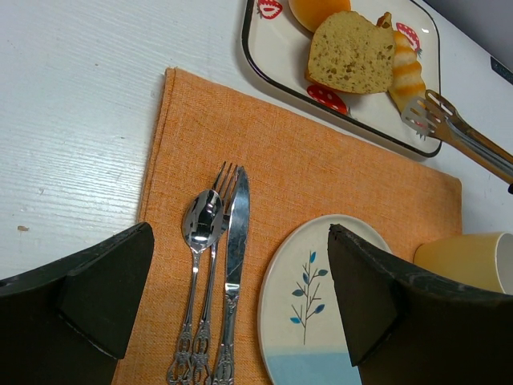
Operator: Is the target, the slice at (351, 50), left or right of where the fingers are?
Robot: Easy: right.
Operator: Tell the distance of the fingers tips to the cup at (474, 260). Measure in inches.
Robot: roughly 13.0 inches
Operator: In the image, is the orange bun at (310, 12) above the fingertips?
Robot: Yes.
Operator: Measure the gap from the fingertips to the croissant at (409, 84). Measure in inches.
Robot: Looks like 16.0 inches.
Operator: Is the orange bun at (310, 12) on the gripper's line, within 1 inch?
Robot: No.
